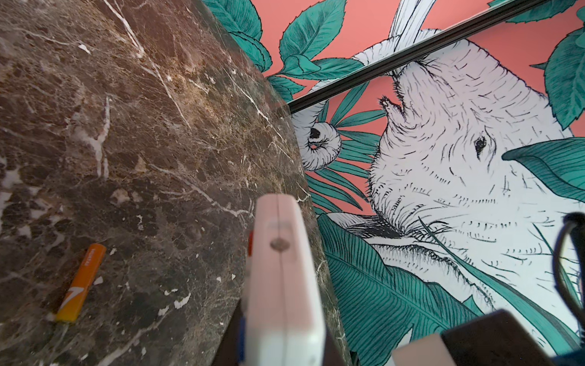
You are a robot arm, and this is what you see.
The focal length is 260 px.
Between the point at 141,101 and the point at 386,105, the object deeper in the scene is the point at 386,105.
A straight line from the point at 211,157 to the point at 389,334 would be 0.672 m long.
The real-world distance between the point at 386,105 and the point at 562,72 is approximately 0.414 m.
